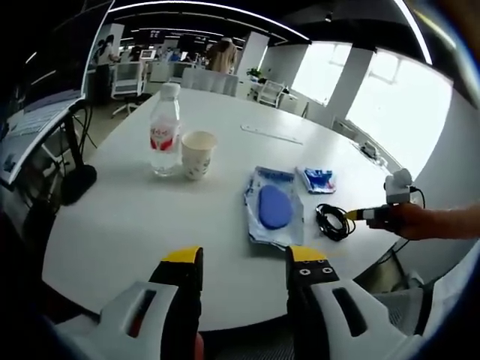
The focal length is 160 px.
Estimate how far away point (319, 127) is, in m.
1.16
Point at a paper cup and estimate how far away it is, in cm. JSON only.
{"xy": [196, 169], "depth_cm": 27.9}
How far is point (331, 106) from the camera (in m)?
2.69
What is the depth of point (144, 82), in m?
1.80
